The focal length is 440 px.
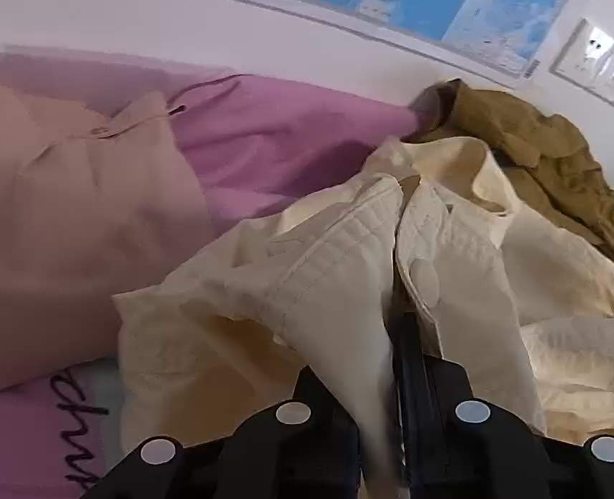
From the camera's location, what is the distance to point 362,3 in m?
0.363

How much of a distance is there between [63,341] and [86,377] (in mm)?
29

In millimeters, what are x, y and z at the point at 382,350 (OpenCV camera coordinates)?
(16, 22, 91)

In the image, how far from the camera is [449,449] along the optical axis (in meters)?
0.069

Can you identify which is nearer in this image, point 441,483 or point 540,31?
point 441,483

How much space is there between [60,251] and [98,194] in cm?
4.7

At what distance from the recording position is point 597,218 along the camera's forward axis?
0.459 metres

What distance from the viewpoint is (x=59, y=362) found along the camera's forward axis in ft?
0.720

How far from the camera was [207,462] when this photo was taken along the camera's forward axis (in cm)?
7.2

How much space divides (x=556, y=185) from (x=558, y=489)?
1.667ft

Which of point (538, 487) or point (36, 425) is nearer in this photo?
point (538, 487)

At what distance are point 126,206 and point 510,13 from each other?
1.394 ft

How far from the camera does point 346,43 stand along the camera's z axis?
395mm

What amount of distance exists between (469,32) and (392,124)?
0.135 meters

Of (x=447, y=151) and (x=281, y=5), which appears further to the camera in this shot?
(x=447, y=151)

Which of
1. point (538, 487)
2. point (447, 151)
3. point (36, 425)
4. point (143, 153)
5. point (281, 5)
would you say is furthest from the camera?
point (447, 151)

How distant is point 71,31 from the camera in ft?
1.036

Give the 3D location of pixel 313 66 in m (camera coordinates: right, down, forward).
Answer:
(0.002, -0.179, 0.409)

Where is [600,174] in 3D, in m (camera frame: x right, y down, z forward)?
(0.429, -0.106, 0.539)

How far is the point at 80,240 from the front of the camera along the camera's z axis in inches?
9.20

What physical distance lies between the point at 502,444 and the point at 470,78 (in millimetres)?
480

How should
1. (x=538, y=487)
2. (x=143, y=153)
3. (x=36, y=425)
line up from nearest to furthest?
(x=538, y=487), (x=36, y=425), (x=143, y=153)

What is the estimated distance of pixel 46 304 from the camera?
21.2cm
